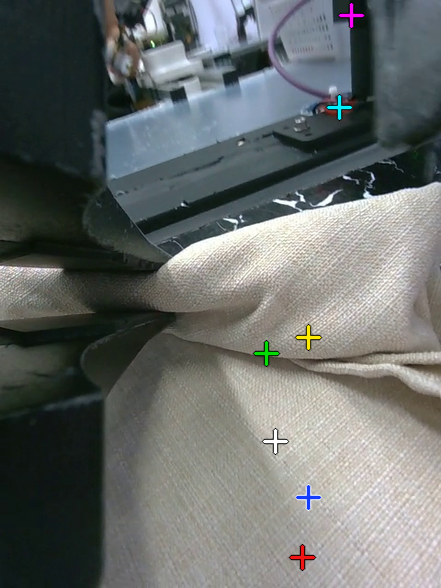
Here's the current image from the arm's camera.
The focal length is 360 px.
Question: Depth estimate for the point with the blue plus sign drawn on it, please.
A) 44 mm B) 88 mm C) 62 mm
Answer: B) 88 mm

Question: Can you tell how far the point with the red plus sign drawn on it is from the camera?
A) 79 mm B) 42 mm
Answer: A) 79 mm

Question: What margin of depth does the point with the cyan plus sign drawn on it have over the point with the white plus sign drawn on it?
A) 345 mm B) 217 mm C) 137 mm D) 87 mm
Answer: B) 217 mm

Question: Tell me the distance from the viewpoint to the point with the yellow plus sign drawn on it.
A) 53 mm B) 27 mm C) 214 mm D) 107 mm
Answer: D) 107 mm

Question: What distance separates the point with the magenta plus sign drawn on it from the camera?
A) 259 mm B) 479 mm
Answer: A) 259 mm

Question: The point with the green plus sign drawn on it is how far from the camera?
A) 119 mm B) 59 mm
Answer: A) 119 mm

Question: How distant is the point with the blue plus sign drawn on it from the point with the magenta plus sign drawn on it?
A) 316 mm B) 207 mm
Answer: A) 316 mm

